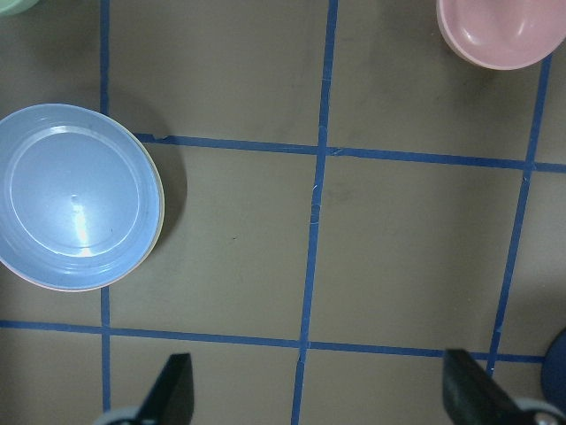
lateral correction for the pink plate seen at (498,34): Right
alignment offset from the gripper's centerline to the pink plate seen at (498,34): 21.4 cm right; 21.4 cm up
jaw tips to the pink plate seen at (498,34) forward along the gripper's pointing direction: 30.1 cm
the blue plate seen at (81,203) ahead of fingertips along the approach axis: 31.9 cm
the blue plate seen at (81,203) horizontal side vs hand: Left
